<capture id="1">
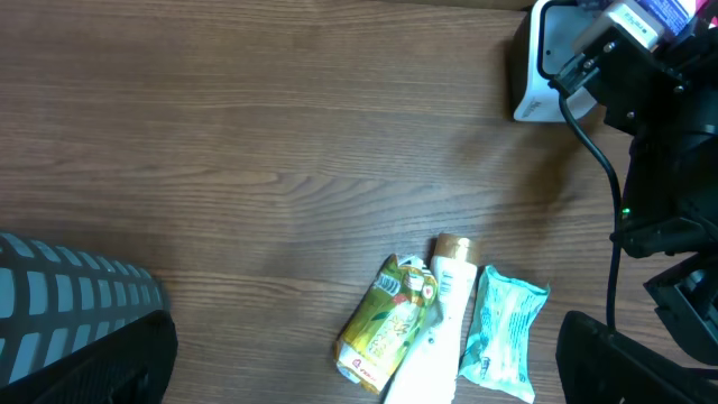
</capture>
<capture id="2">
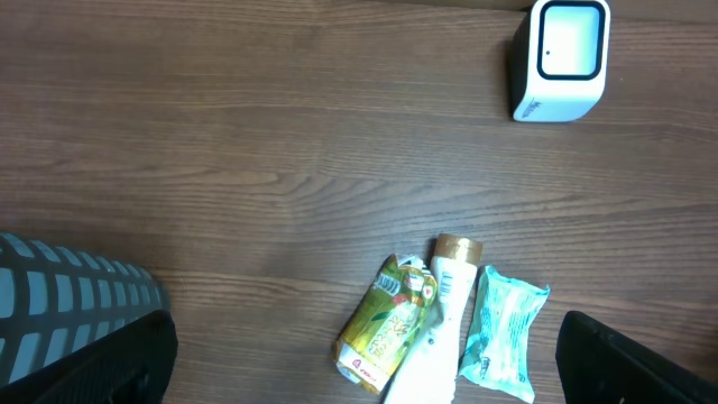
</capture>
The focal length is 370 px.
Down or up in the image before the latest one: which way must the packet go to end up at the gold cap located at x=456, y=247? Up.
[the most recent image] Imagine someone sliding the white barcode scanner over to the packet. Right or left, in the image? Left.
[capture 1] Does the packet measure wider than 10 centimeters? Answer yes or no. No.
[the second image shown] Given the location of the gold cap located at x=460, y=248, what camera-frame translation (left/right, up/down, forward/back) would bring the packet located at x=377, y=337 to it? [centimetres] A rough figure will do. 9 centimeters to the right, 9 centimeters up, 2 centimeters forward.
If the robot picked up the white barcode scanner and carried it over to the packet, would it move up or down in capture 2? Down.
